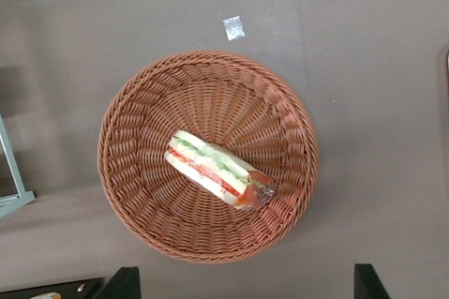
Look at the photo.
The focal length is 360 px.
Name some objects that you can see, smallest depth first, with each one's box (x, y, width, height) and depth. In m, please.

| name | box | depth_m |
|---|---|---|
| wrapped sandwich | [165, 130, 110, 79] | 0.436 |
| brown wicker basket | [97, 51, 221, 212] | 0.519 |

